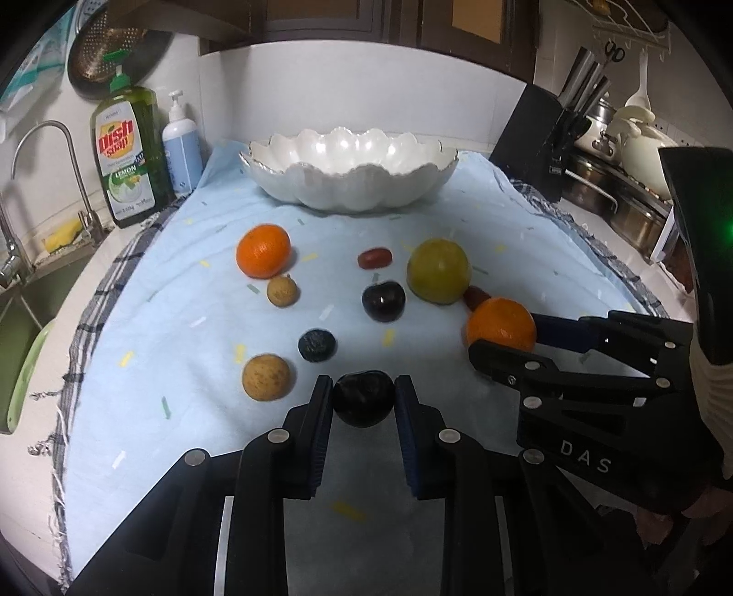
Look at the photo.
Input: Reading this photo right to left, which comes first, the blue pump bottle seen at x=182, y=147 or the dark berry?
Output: The dark berry.
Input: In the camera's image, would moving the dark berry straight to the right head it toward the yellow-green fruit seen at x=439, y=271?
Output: Yes.
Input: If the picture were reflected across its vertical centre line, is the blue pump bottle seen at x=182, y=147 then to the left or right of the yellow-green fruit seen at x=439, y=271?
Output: Right.
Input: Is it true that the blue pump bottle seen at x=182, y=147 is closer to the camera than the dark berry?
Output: No.
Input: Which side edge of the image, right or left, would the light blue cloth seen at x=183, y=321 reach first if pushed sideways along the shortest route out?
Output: Left.
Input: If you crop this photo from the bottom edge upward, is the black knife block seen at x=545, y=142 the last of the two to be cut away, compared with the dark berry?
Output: Yes.
